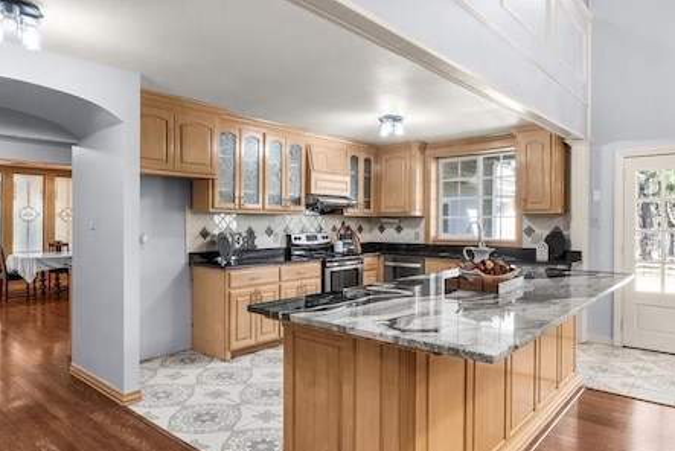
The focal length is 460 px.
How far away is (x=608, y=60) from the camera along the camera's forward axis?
4917 mm

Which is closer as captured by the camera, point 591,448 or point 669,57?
point 591,448

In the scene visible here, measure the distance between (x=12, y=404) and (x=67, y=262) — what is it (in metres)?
4.72

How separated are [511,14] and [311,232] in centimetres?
350

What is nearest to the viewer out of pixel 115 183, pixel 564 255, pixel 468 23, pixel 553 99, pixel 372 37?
pixel 372 37

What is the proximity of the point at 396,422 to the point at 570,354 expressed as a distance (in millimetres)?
2418

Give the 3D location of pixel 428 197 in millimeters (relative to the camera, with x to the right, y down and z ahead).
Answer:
(1198, -371, 6135)

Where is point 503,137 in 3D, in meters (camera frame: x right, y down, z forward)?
(1.92, -1.02, 5.43)

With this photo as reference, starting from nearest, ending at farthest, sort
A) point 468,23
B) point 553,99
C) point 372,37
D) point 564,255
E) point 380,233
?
1. point 372,37
2. point 468,23
3. point 553,99
4. point 564,255
5. point 380,233

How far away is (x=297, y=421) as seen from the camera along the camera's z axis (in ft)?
6.91

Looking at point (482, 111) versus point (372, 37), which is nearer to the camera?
point (372, 37)

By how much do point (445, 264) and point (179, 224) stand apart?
3173mm

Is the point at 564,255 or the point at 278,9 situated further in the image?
the point at 564,255

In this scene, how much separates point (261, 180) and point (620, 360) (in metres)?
3.93

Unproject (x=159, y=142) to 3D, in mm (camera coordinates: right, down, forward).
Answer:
(-1493, -691, 3749)

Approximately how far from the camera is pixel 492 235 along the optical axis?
19.1 feet

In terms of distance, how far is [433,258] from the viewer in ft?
18.9

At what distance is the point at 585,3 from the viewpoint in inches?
199

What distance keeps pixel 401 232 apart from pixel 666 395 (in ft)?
11.6

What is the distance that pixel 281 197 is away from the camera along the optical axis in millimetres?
5100

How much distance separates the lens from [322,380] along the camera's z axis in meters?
2.01

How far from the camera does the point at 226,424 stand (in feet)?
9.61
